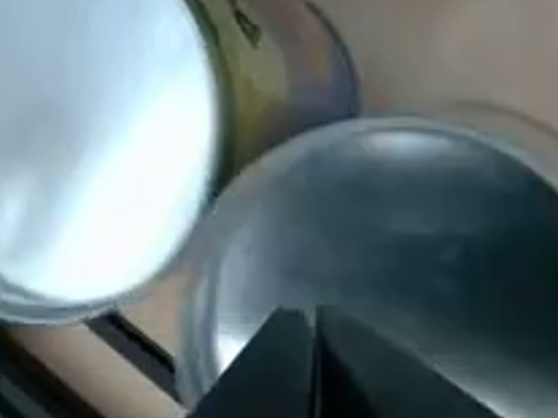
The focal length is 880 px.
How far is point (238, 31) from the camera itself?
0.500 ft

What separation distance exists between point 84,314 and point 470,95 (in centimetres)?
11.6

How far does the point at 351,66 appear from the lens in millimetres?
222

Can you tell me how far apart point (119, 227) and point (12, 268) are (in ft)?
0.077

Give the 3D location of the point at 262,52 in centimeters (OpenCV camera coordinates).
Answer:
(-0.3, -2.9, 16.1)

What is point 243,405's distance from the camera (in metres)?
0.077

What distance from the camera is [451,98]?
0.219 metres

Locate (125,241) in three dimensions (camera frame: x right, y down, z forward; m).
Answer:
(-0.025, 0.005, 0.141)

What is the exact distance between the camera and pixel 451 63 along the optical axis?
0.715 ft

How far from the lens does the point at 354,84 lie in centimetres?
22.1

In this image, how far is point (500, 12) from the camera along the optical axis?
213mm

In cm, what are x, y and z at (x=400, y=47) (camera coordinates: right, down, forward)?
(3.0, -4.1, 22.1)

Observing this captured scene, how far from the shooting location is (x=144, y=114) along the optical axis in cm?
13.7

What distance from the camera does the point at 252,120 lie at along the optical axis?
150 millimetres
